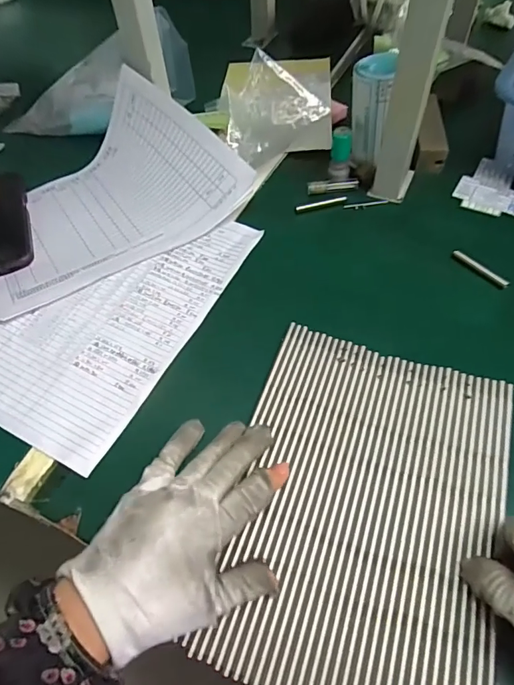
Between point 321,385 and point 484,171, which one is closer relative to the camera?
point 321,385

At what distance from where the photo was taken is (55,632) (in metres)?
0.226

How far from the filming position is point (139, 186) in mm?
518

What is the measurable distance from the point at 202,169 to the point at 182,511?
370 mm

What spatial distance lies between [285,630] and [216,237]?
355mm

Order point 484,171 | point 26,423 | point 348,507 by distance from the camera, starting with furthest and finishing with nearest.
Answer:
point 484,171
point 26,423
point 348,507

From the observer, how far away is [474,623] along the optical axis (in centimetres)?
26.3

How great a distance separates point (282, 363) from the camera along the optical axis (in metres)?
0.375

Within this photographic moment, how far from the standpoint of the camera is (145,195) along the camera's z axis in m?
0.508

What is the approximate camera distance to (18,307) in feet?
1.377

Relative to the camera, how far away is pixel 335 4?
0.732 metres

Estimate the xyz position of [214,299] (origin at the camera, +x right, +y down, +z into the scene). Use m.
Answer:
(-0.041, -0.041, 0.422)

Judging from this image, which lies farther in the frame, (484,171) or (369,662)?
(484,171)

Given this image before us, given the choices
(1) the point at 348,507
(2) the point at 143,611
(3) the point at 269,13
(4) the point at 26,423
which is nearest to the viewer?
(2) the point at 143,611

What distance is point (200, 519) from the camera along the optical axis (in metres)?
0.271

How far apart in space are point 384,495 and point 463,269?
245 millimetres

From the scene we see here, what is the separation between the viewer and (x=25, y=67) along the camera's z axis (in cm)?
104.5

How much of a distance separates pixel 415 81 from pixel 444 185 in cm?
14.4

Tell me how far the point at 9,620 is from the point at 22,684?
30mm

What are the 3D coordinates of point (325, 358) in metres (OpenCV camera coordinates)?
(0.059, 0.014, 0.375)

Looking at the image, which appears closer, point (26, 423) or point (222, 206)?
point (26, 423)

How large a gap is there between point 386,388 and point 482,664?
182mm

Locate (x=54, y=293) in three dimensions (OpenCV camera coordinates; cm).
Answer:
(-20.0, -4.9, 43.3)
